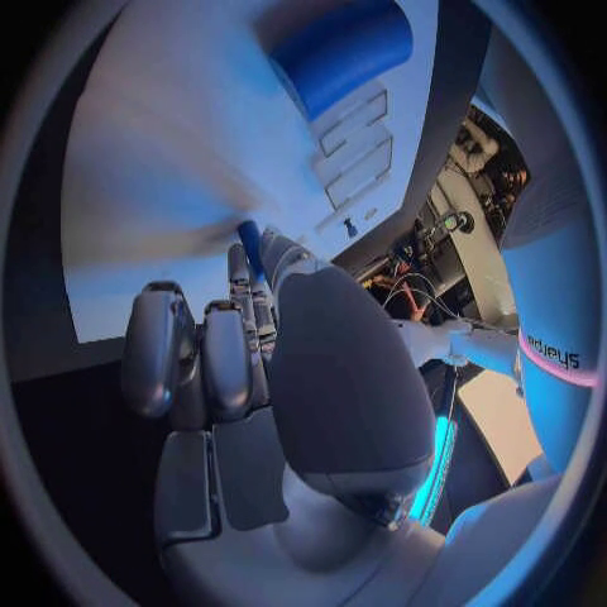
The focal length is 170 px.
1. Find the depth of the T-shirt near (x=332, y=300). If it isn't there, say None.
None
2. Can you see a peg?
yes
3. Between pixel (x=187, y=152) and pixel (x=237, y=228), which is nearer the lens?
pixel (x=187, y=152)
4. Measure the straight-line distance from pixel (x=439, y=329) to pixel (x=183, y=266).
62.3 cm
